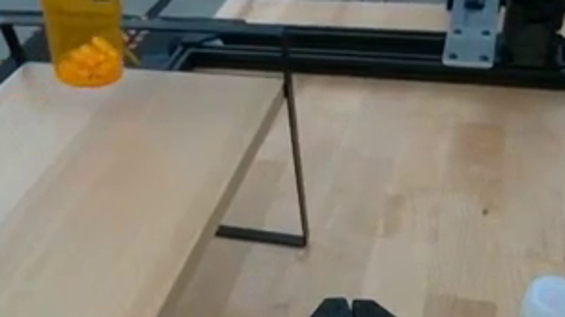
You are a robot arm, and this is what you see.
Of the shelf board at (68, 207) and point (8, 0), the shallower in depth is the shelf board at (68, 207).
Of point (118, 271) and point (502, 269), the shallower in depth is point (118, 271).
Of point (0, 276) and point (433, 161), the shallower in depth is point (0, 276).
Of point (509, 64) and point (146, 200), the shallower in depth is point (146, 200).
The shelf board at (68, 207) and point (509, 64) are 0.469 meters apart.
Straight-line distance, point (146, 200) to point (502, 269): 0.266 meters.
